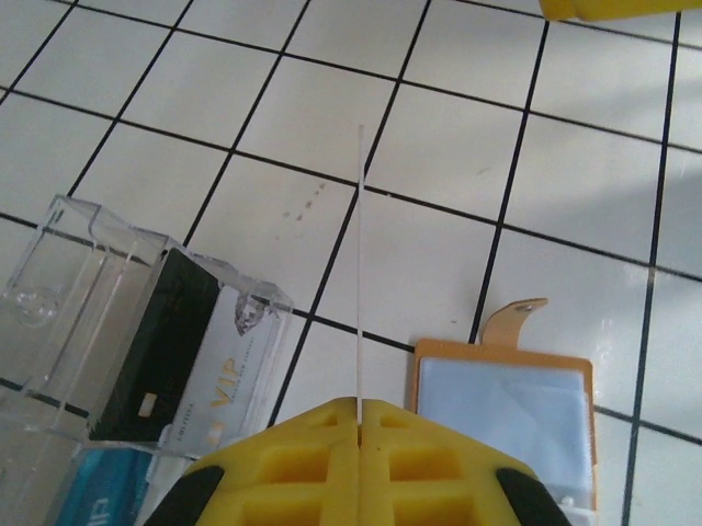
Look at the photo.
[request] Depth difference? the surface at [564, 31] vs. the surface at [318, 311]. Use cm. A rough figure will do.
[reply] about 7 cm
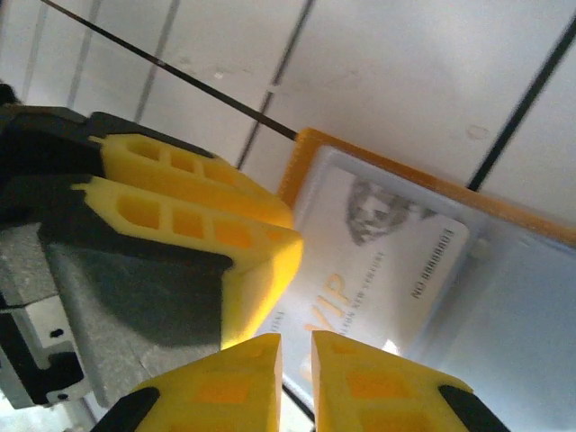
[request] Depth difference? the surface at [284, 40] vs. the surface at [101, 228]. Use cm. A rough figure will do.
[reply] about 9 cm
